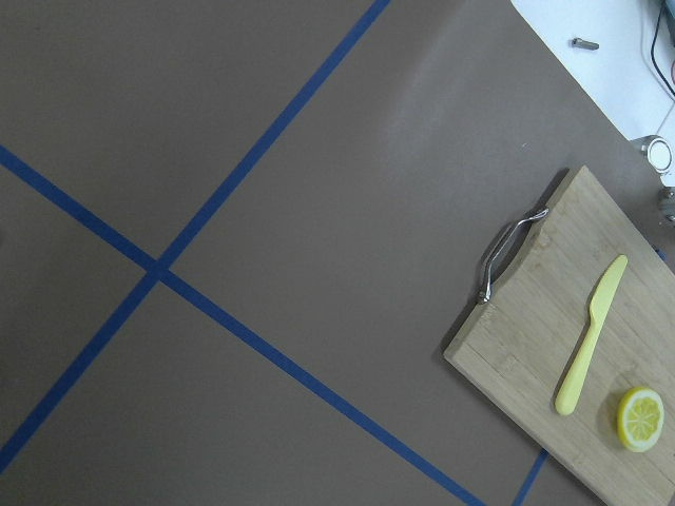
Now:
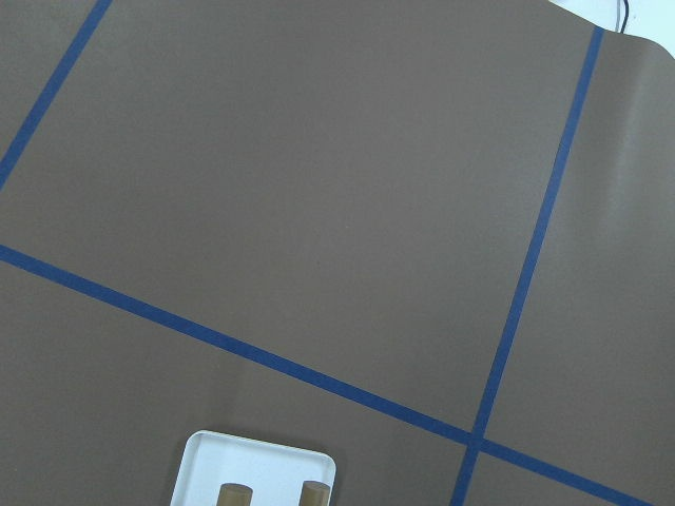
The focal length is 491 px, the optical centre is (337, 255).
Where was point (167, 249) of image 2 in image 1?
out of view
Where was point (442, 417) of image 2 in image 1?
[129, 235]
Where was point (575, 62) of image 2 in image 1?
out of view
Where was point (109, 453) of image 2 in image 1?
out of view
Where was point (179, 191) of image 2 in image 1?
out of view
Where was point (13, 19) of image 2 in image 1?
out of view
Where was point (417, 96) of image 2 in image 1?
out of view
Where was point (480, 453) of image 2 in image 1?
[159, 283]
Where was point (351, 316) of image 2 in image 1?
[59, 99]
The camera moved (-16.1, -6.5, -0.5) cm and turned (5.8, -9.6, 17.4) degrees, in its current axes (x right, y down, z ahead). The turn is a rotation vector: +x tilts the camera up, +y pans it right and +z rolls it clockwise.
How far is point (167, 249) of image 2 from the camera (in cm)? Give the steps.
Match in image 1: out of view, so can't triangulate
Estimated depth ≈ 36.3 cm
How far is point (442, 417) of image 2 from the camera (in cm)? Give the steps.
Match in image 1: (129, 235)
Lens distortion: small
With the camera's turn undone = (129, 235) rotated by (-5.8, 9.6, -17.4) degrees = (229, 332)
Disparity in x = 229 - 442 = -213 px
Pixels from centre = 229 - 337 = -108 px
Depth = (focal length × move right - pixels from centre × move ahead) / disparity = (491 × (-16.1) - (-108) × (-0.5)) / (-213) = (-7905.1 - 54) / (-213) = -7959.1 / (-213) = 37.4 cm
